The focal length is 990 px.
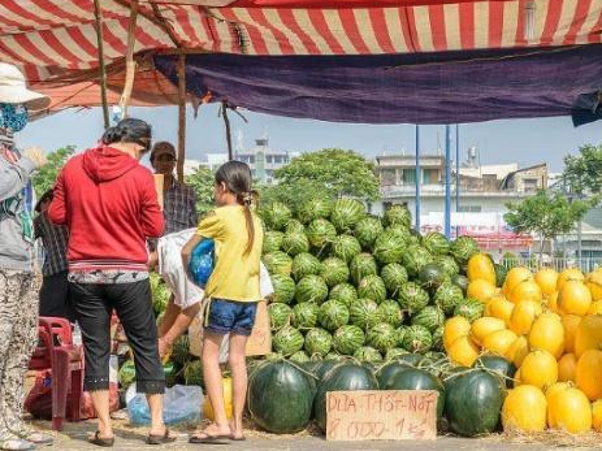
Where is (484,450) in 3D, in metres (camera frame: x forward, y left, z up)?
(5.90, -1.09, -1.34)

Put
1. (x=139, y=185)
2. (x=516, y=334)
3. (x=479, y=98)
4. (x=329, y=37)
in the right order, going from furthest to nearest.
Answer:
(x=479, y=98)
(x=329, y=37)
(x=516, y=334)
(x=139, y=185)

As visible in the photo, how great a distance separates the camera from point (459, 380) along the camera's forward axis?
6456mm

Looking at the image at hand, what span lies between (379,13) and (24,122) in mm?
3795

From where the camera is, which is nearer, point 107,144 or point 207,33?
point 107,144

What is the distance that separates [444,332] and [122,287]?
2.96 metres

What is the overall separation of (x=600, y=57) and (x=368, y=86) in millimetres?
2333

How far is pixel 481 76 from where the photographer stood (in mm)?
9858

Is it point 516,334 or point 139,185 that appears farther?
point 516,334

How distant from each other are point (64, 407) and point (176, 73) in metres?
4.32

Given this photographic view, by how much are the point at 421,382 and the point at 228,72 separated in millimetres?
4597

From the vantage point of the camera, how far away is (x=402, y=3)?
20.8ft

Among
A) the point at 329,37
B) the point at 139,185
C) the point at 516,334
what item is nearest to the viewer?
the point at 139,185

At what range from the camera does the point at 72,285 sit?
224 inches

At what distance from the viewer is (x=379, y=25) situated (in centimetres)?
871

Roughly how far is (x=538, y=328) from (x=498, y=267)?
2.07 metres

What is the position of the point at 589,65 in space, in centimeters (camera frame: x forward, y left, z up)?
(928, -273, 151)

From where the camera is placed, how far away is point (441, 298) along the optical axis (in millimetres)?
7918

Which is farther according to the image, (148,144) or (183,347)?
(183,347)

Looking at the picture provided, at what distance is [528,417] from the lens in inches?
244

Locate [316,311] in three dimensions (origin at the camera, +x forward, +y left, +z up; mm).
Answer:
(7744, -122, -669)

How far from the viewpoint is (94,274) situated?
561cm

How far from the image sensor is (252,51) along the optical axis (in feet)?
31.7
